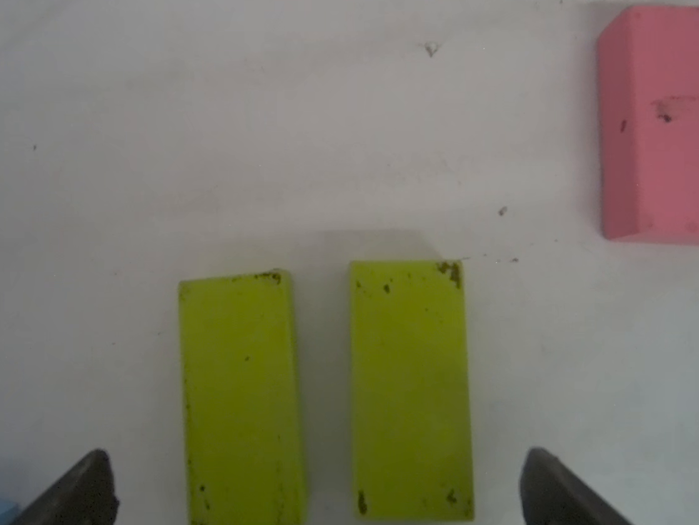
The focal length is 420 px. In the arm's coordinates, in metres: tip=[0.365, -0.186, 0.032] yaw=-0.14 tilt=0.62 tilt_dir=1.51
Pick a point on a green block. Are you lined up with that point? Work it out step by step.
Green block: pixel (414, 474)
Spot straight below the gripper: (320, 439)
Error right in the picture: about 0.025 m
Error up in the picture: about -0.004 m
Picture right, in the arm's axes = (cos(yaw), sin(yaw)) = (cos(-0.14), sin(-0.14)) = (0.990, -0.140)
Picture up, in the arm's axes = (-sin(yaw), cos(yaw)) = (0.140, 0.990)
Move = error right * picture right + error up * picture up = 0.025 * (0.990, -0.140) + (-0.004) * (0.140, 0.990) = (0.024, -0.007) m
New position = tip + move = (0.365, -0.186) + (0.024, -0.007) = (0.389, -0.193) m
Length of the move = sqrt(0.024^2 + (-0.007)^2) = 0.025 m
Lined up (within 0.02 m)? 0.025 >= 0.02, so no
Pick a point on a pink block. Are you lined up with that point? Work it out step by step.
Pink block: pixel (672, 138)
Spot straight below the gripper: (320, 439)
Error right in the picture: about 0.094 m
Error up in the picture: about 0.076 m
Picture right, in the arm's axes = (cos(yaw), sin(yaw)) = (cos(-0.14), sin(-0.14)) = (0.990, -0.140)
Picture up, in the arm's axes = (-sin(yaw), cos(yaw)) = (0.140, 0.990)
Move = error right * picture right + error up * picture up = 0.094 * (0.990, -0.140) + 0.076 * (0.140, 0.990) = (0.104, 0.062) m
New position = tip + move = (0.365, -0.186) + (0.104, 0.062) = (0.469, -0.124) m
Length of the move = sqrt(0.104^2 + 0.062^2) = 0.121 m
Lined up (within 0.02 m)? 0.121 >= 0.02, so no
